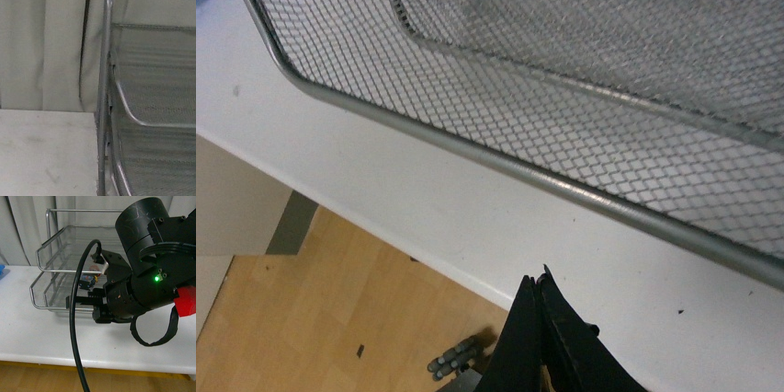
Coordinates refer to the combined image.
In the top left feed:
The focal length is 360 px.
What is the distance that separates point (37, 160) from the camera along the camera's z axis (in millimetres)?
570

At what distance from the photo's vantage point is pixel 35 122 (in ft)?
2.254

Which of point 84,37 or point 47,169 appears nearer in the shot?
point 47,169

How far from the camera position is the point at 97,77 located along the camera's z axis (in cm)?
70.7

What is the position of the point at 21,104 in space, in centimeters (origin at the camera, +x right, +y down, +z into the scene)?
(-15.7, 1.4, 72.6)

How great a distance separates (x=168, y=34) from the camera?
0.677 metres

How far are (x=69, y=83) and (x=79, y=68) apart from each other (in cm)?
3.6

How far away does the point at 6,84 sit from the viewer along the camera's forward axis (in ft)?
2.293

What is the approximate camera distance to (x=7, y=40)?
2.144 feet

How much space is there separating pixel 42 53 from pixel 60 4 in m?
0.098

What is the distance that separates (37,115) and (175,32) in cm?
30.4

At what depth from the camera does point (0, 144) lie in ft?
1.983

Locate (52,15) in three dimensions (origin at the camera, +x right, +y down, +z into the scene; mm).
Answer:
(-81, -142, 636)

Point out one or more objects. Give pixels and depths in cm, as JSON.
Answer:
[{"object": "rack", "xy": [111, 103], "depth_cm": 48.6}]

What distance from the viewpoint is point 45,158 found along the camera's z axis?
57.5 cm

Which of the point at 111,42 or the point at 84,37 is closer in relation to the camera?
the point at 111,42

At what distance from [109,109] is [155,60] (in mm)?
233
